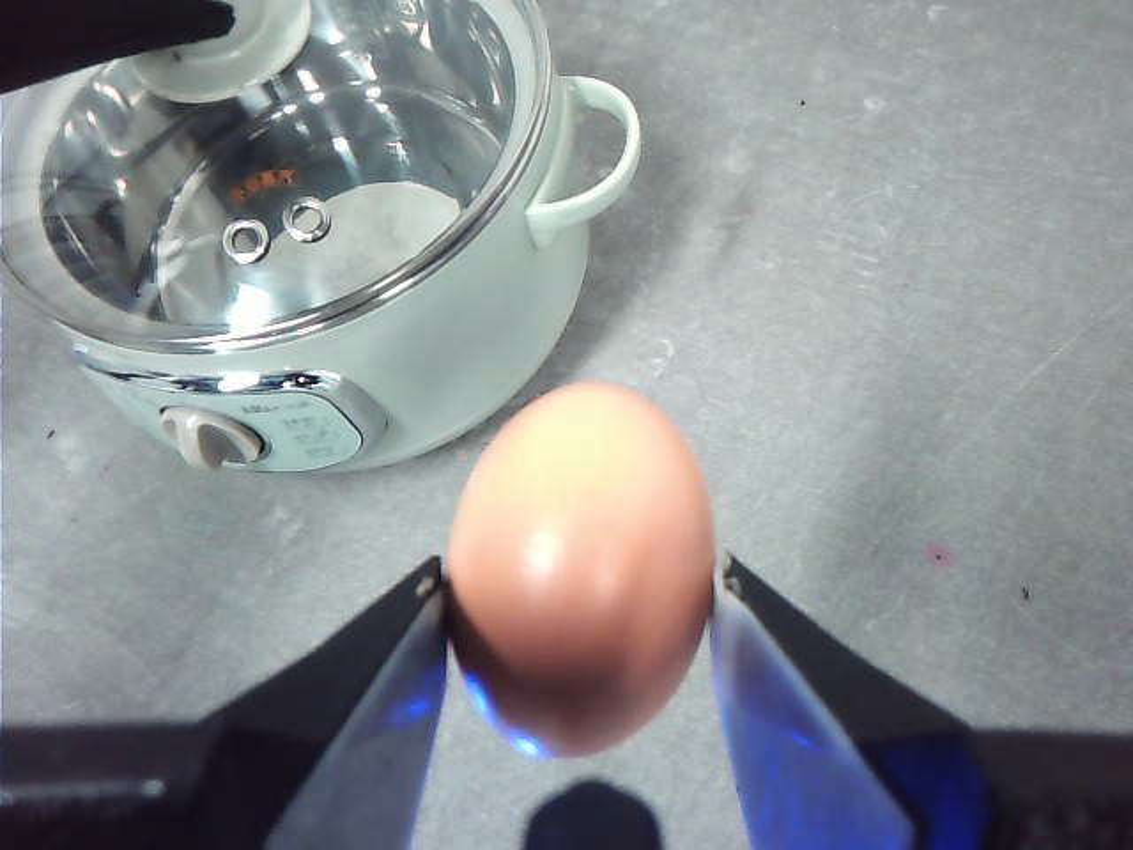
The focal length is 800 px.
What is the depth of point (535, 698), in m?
0.106
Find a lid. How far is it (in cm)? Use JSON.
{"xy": [138, 193], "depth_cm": 40.0}
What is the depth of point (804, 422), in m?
0.390
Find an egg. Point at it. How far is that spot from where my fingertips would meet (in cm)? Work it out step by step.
Where the fingertips would meet: pixel (579, 576), depth ≈ 13.4 cm
Egg: pixel (585, 540), depth ≈ 10.6 cm
Ahead = object depth - fingertip depth = 10.6 - 13.4 = -2.8 cm
Right of the fingertips ≈ 0.1 cm
Down from the fingertips ≈ -1.0 cm
Distance = √(ahead² + right² + down²) = √((-2.8)² + 0.1² + (-1.0)²) = 3.0 cm
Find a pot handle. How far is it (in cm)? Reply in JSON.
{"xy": [549, 216], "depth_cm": 31.1}
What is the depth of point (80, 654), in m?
0.380
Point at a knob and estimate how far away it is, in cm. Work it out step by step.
Position in the image: (209, 441)
Edges: (169, 438), (261, 438)
Size in pixels = 261 - 169 = 92 px
Physical size ≈ 3.7 cm
Distance = focal length × physical size / size in pixels = 800 × 3.7 / 92 = 32.2 cm
